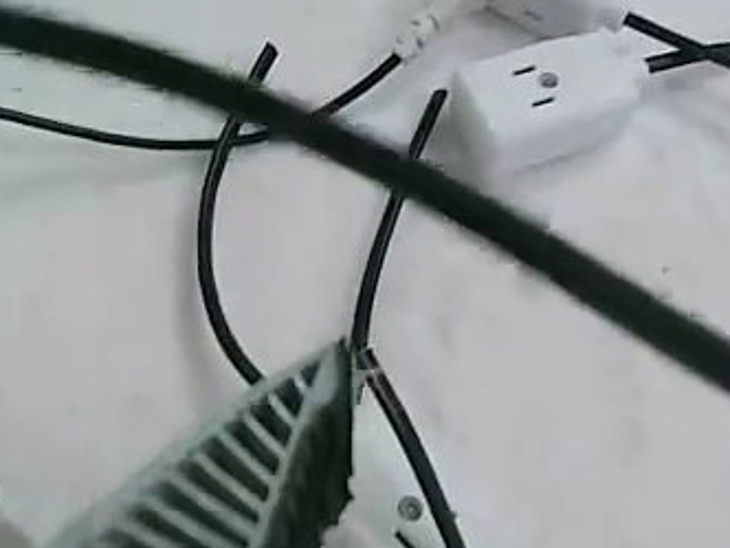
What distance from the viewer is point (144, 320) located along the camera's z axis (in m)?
0.27

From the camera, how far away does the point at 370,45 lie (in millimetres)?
311

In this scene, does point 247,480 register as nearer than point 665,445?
Yes

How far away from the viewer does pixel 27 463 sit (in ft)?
0.84

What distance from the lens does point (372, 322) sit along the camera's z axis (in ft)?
0.88

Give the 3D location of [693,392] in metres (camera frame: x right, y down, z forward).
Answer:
(0.084, 0.030, 0.255)

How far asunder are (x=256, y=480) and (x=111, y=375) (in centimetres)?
17.2

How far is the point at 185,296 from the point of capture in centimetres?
27.5

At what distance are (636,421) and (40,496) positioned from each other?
0.15 meters

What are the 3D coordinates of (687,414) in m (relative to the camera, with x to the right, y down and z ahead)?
(0.082, 0.036, 0.253)

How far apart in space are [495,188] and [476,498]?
89 mm

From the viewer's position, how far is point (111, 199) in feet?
0.95

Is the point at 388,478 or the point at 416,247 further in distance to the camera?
the point at 416,247

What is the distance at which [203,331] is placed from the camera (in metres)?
0.27

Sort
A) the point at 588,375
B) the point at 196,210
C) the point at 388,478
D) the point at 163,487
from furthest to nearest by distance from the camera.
1. the point at 196,210
2. the point at 588,375
3. the point at 388,478
4. the point at 163,487

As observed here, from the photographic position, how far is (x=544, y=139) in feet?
0.90

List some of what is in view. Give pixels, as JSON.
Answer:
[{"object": "black cable", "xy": [542, 247]}]

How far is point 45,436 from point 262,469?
0.17 m
